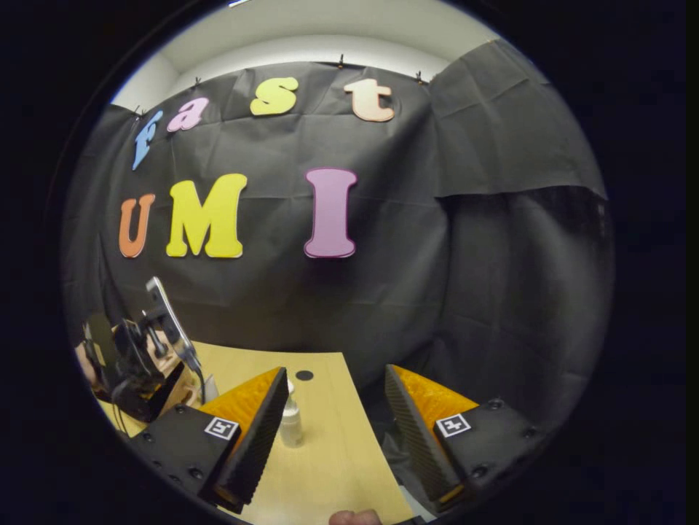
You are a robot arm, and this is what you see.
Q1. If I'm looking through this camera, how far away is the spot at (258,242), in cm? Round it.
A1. 76 cm

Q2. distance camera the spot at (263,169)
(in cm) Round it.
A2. 74 cm

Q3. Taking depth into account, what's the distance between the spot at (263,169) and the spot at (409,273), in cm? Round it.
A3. 67 cm

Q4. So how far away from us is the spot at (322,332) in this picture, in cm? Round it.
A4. 82 cm

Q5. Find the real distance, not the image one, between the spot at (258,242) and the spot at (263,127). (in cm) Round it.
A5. 51 cm

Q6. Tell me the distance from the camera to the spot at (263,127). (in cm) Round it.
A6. 73 cm

